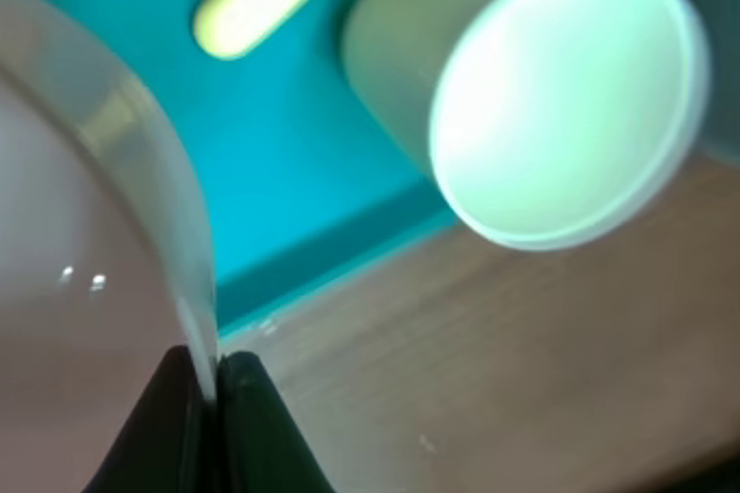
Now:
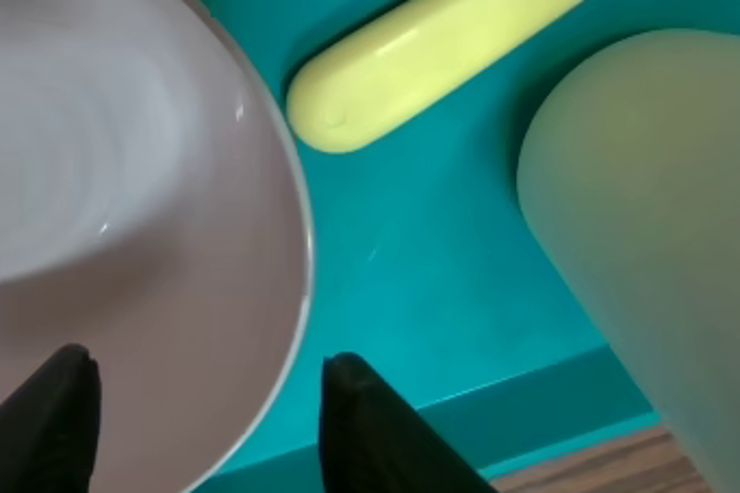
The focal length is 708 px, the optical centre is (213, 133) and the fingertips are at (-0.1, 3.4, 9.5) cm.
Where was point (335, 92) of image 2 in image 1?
[220, 18]
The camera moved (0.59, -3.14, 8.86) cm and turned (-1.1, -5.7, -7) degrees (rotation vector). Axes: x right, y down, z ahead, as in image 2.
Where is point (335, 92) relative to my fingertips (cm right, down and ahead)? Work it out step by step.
Match in image 1: (220, 18)
Lens distortion: small
With the camera's turn undone = (220, 18) rotated by (1.1, 5.7, 7) degrees = (306, 9)
Disparity in y = 9 - 92 = -83 px
Pixels from centre = 9 - 133 = -124 px
Depth = (focal length * move down - pixels from centre * move ahead) / disparity = (708 * (-3.14) - (-124) * 8.86) / (-83) = (-2223.12 - (-1098.64)) / (-83) = -1124.48 / (-83) = 13.5 cm
Right of the camera = (x - centre x) * depth / focal length = (335 - 213) * 13.5 / 708 = 2.3 cm
Down from the camera = (y - centre y) * depth / focal length = (92 - 133) * 13.5 / 708 = -0.8 cm
From the fingertips = (right, down, depth) - fingertips = (2.3, -0.8, 13.5) - (-0.1, 3.4, 9.5) = (2.4, -4.2, 4.0) cm
Would closing now pinch that exact spot? no
